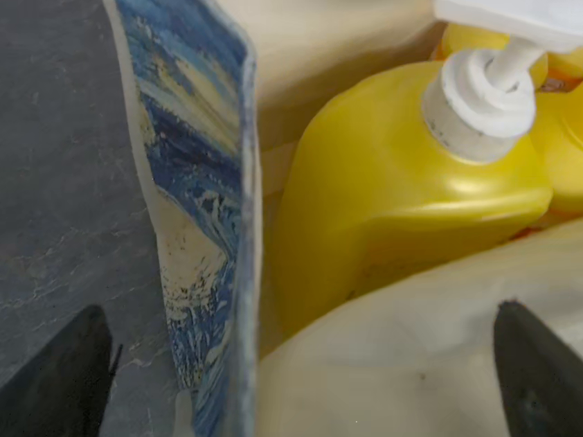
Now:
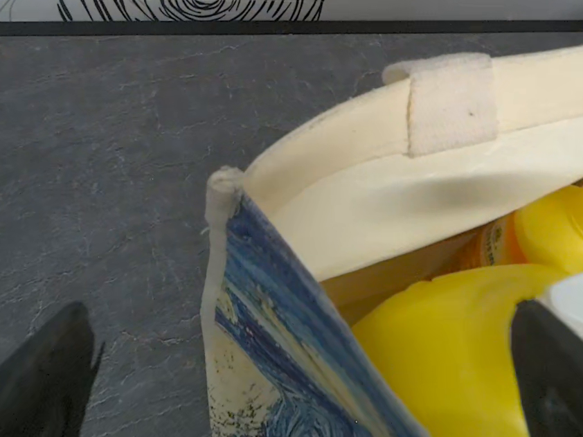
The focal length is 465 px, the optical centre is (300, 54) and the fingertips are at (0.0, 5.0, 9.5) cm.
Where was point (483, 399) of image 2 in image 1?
[399, 172]
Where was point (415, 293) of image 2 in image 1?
[334, 101]
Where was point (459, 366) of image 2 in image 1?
[375, 150]
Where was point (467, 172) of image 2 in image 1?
out of view
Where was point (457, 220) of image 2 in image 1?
[368, 18]
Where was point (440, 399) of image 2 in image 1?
[355, 180]
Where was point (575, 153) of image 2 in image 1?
out of view
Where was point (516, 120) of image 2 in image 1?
out of view
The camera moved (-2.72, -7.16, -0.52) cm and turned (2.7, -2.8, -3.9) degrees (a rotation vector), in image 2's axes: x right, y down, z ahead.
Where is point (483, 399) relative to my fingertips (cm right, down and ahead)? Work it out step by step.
In image 1: (399, 172)
Lens distortion: small
With the camera's turn undone = (399, 172) rotated by (-2.7, 2.8, 3.9) degrees = (415, 205)
Disparity in y = 205 - 399 = -194 px
Pixels from centre = 205 - 54 = 151 px
Depth = (focal length · move down - pixels from centre · move ahead) / disparity = (465 · (-7.16) - 151 · (-0.52)) / (-194) = (-3329.4 - (-78.52)) / (-194) = -3250.88 / (-194) = 16.8 cm
Right of the camera ≈ 6.6 cm
Down from the camera ≈ 11.7 cm
From the fingertips = (right, down, depth) - fingertips = (6.6, 11.7, 16.8) - (0.0, 5.0, 9.5) = (6.6, 6.7, 7.3) cm
Between the fingers? no
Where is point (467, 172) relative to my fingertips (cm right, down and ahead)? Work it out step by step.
In image 1: out of view, so can't triangulate
Depth ≈ 19.5 cm
Right of the camera ≈ 7.0 cm
Down from the camera ≈ 4.6 cm
From the fingertips = (right, down, depth) - fingertips = (7.0, 4.6, 19.5) - (0.0, 5.0, 9.5) = (7.0, -0.4, 10.0) cm
Between the fingers? no
